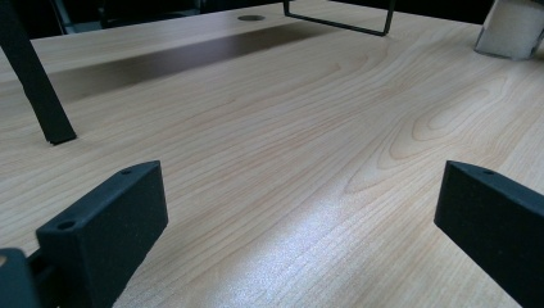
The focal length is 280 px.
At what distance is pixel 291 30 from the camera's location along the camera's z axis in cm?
60.3

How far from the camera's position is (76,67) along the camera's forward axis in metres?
0.421

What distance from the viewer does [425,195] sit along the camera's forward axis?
20.9 centimetres

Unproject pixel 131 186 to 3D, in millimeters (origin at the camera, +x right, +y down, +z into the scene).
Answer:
(-38, 9, 75)

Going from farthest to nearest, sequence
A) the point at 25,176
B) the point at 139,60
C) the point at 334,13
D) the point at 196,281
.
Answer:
1. the point at 334,13
2. the point at 139,60
3. the point at 25,176
4. the point at 196,281

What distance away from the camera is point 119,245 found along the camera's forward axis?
6.9 cm

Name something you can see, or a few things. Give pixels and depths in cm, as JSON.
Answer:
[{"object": "tumbler", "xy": [510, 28], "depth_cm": 45.1}]

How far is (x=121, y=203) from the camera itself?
7.0 centimetres

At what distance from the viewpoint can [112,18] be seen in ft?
4.722

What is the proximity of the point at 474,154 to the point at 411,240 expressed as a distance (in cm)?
13.3

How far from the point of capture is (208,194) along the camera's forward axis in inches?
8.22

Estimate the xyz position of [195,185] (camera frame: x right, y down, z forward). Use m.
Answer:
(-0.060, 0.024, 0.217)

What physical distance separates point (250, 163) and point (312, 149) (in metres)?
0.059

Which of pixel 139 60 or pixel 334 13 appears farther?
pixel 334 13

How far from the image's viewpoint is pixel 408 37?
0.565m

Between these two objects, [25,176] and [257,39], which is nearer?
[25,176]

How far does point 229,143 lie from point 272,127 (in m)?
0.050

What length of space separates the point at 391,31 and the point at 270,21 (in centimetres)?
27.8
